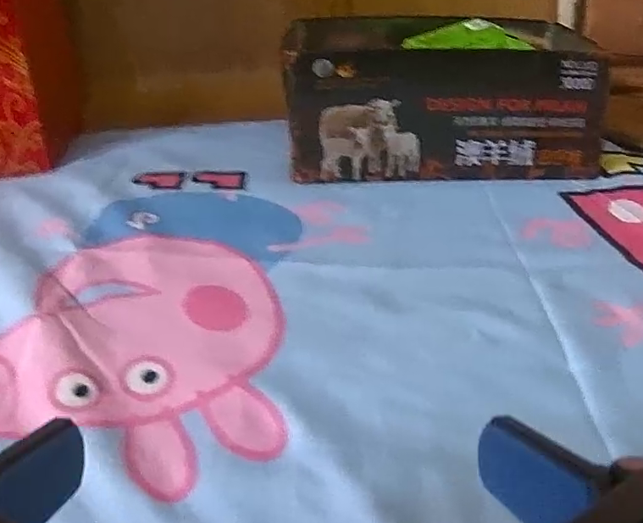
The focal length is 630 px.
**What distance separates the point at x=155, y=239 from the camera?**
about 0.330 meters

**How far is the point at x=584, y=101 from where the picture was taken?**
about 0.350 meters

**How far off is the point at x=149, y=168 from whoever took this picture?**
about 0.415 meters

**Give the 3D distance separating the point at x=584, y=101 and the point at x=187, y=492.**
about 0.308 meters

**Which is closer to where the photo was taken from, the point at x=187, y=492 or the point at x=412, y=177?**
the point at x=187, y=492

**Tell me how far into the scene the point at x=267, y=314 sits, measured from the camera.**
about 0.276 meters

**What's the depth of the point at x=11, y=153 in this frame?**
about 0.418 meters

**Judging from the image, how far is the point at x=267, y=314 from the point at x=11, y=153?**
about 0.267 meters

